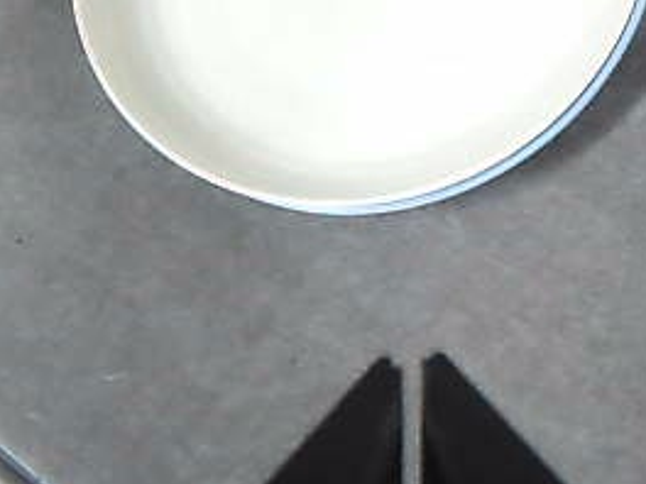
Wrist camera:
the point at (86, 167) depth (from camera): 42 cm.
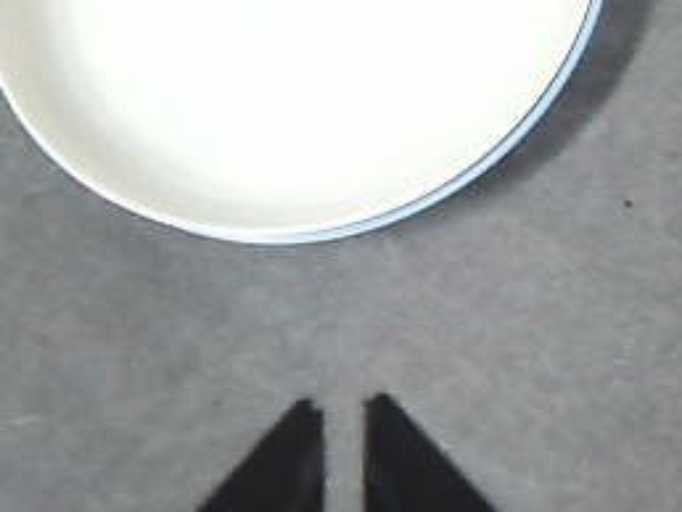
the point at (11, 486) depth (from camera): 39 cm.
